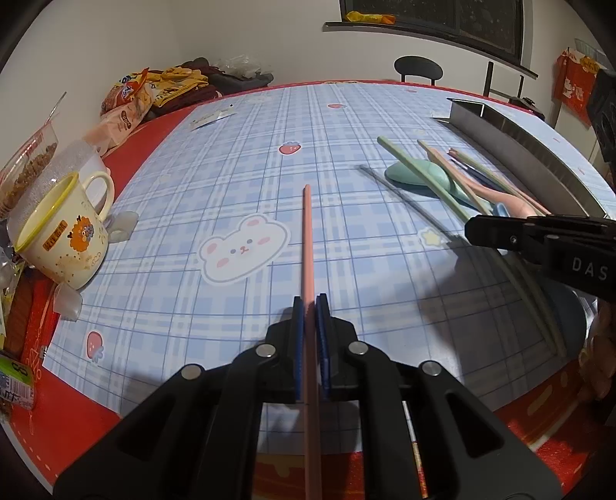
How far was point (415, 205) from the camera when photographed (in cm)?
17.7

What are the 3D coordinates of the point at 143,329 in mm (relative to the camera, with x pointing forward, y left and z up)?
(128, 114, -57)

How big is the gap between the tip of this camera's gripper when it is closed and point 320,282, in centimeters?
1.9

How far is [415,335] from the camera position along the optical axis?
0.115 meters

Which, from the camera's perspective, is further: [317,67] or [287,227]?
[317,67]

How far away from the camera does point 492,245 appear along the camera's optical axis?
0.378 ft

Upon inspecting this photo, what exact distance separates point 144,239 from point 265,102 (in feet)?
1.137

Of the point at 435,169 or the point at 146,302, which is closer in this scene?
the point at 146,302

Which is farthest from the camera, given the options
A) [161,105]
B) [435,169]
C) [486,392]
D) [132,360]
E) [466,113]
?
[161,105]

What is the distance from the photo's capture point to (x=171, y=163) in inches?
10.80

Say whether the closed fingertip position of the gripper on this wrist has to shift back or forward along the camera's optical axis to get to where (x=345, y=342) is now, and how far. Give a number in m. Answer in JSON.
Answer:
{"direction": "back", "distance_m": 0.044}

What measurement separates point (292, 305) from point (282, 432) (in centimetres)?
7.3

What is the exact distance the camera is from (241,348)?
0.394 feet

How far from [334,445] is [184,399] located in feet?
0.250

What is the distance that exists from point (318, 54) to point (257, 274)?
1264 mm

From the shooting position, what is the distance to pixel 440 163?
7.14 inches

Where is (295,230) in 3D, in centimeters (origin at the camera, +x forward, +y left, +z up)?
(17.1, 0.9, 1.2)

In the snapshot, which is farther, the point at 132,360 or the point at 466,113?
the point at 466,113

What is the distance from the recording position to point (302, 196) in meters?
0.195

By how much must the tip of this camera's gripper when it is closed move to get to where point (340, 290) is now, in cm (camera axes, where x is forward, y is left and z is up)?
(0.7, -1.9, 1.0)

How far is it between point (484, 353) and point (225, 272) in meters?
0.173

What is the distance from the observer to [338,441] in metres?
0.085

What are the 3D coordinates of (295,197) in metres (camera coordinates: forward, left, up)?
(0.195, 0.011, 0.042)

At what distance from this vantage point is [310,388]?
0.102 metres

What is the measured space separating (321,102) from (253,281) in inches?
13.69

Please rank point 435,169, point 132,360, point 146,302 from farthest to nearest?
point 435,169 > point 146,302 > point 132,360

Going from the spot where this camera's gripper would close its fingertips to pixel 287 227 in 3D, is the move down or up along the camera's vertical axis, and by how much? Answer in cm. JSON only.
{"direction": "up", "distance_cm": 5.0}
